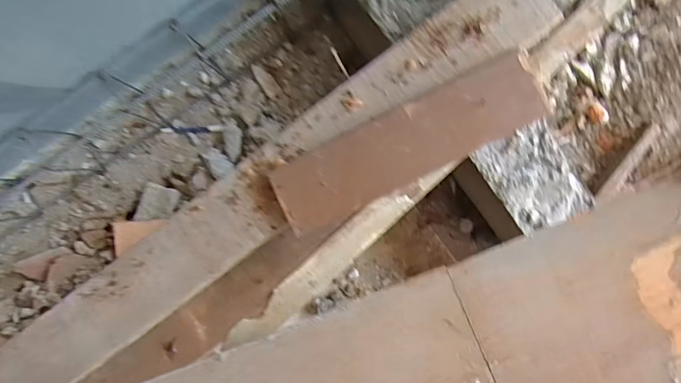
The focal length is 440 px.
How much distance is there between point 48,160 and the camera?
1012 millimetres

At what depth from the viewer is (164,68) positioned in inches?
39.66

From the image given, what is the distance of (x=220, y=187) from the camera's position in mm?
699

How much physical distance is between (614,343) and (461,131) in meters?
0.340

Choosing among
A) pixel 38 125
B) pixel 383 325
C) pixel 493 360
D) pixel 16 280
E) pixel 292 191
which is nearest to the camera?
pixel 493 360

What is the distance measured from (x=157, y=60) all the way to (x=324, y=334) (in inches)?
29.91

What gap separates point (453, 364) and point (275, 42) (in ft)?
2.657

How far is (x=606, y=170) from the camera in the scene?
1003mm

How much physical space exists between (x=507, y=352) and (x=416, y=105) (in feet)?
1.189

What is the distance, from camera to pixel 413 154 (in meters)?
0.670

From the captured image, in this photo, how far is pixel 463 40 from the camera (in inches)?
26.15

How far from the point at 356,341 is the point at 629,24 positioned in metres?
0.916

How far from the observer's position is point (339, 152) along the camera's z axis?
66.6 cm

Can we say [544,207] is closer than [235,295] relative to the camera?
Yes

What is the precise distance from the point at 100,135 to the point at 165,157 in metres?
0.166

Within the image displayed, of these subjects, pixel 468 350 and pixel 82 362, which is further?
pixel 82 362

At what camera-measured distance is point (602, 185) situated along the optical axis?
1005 millimetres

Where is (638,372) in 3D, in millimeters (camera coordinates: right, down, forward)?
(292, 177, 427)

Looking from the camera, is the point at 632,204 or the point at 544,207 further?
the point at 544,207

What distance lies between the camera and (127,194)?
40.72 inches

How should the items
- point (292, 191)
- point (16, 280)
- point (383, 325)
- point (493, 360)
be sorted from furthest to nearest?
1. point (16, 280)
2. point (292, 191)
3. point (383, 325)
4. point (493, 360)

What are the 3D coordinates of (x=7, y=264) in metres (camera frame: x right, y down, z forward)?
(-0.821, 0.181, 1.077)

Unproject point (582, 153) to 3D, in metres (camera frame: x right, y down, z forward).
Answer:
(0.566, -0.090, 1.023)
